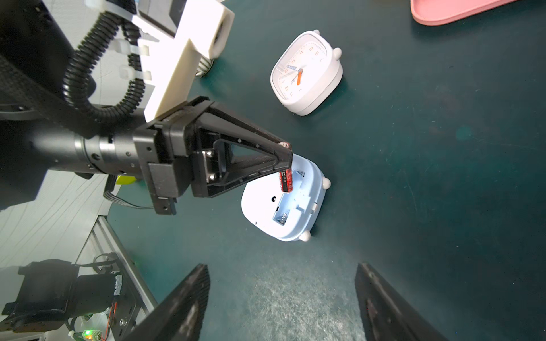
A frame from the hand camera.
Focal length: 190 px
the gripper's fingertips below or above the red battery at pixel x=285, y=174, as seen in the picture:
Below.
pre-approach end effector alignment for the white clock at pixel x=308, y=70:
0.040 meters right; 0.082 meters up.
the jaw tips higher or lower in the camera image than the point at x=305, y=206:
Lower.
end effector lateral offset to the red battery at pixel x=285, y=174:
0.007 meters right.
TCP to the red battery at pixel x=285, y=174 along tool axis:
0.098 meters.
